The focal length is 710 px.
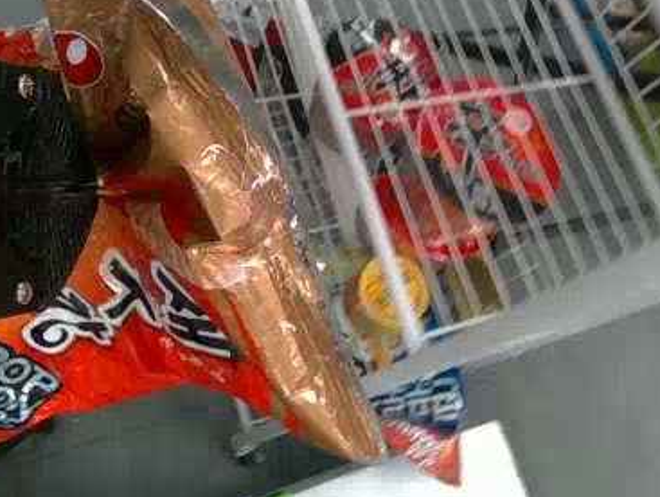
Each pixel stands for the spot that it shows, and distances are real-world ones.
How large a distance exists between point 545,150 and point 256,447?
0.59 metres

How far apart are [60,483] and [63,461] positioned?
1.09 inches

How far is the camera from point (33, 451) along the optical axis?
0.99m

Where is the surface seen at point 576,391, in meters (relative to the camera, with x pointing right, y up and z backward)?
(0.434, -0.251, -1.273)

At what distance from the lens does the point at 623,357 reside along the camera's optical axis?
1326 millimetres

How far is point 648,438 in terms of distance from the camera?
128.4 centimetres

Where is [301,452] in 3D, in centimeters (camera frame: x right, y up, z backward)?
(-4.3, -30.5, -109.5)

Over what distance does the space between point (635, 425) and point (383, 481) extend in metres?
0.61

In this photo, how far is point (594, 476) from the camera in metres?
1.23

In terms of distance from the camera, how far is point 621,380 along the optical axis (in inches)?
51.50

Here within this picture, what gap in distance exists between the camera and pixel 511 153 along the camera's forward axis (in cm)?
61.5

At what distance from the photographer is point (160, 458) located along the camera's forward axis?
103.5 cm

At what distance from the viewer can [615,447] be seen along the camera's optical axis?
1259 millimetres

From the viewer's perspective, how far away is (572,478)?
47.89 inches

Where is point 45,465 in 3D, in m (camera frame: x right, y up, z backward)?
(-0.386, -0.293, -0.988)
